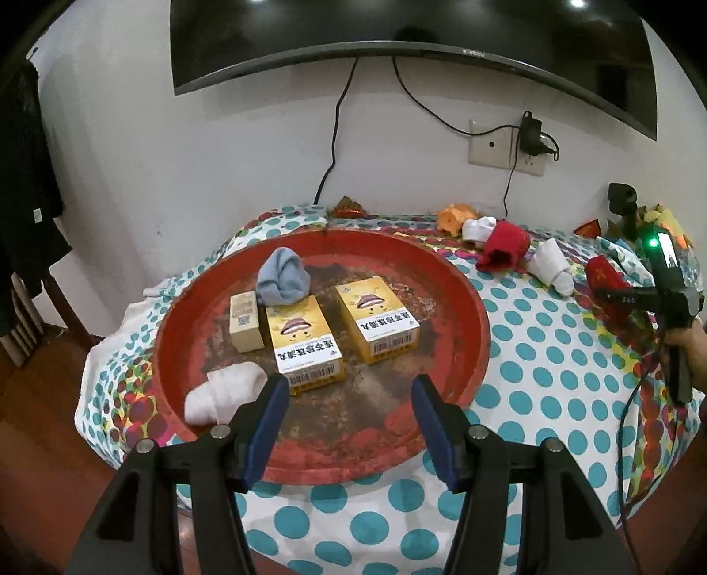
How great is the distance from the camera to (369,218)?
0.489 m

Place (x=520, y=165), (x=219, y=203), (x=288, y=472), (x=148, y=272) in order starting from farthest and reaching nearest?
(x=148, y=272) → (x=219, y=203) → (x=520, y=165) → (x=288, y=472)

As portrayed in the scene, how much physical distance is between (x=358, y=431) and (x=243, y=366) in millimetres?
102

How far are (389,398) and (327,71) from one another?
0.499 m

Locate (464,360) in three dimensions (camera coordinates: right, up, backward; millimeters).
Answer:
(104, -50, -227)

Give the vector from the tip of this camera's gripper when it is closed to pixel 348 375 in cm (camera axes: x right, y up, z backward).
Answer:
(0.0, -2.6, -9.9)

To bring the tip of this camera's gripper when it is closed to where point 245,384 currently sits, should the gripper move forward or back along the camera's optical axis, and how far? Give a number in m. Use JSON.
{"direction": "forward", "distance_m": 0.055}

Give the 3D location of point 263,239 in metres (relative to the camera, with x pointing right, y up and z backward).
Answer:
(-0.139, 0.107, -0.416)

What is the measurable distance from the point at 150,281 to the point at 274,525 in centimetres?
84.0

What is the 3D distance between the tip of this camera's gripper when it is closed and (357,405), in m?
0.087

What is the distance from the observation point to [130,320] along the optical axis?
0.510 meters

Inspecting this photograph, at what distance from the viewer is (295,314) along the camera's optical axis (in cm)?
24.8

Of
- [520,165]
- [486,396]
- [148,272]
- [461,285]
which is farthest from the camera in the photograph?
[148,272]

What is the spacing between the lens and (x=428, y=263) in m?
0.312

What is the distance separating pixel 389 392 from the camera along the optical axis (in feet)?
0.696

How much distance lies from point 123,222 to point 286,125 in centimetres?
57.3

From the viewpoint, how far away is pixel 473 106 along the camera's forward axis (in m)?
0.345

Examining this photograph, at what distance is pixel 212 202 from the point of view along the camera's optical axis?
521mm

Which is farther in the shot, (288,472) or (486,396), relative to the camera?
(486,396)

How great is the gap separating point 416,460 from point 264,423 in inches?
5.22

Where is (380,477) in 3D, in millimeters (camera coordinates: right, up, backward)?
(22, -118, -158)

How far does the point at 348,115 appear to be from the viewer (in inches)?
15.43

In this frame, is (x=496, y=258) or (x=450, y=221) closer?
(x=496, y=258)

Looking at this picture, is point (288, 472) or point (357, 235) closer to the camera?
point (288, 472)

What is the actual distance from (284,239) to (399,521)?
0.353 m

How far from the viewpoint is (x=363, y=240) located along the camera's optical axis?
0.365 metres

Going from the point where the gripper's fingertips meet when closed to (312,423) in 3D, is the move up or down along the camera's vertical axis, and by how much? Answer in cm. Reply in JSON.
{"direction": "down", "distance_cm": 5.6}
